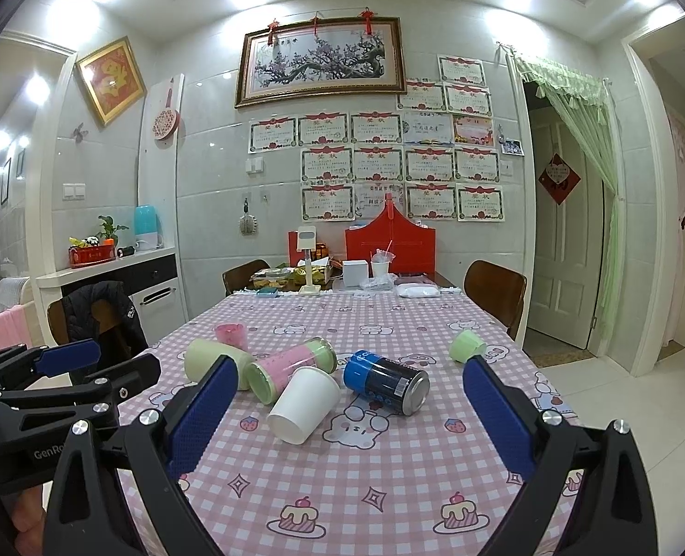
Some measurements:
please estimate depth for pixel (409, 105)
[feet] Round it.
=> 4 ft
please estimate depth for pixel (575, 160)
[feet] Round it.
=> 5 ft
please estimate depth for pixel (352, 176)
[feet] Round it.
=> 5 ft
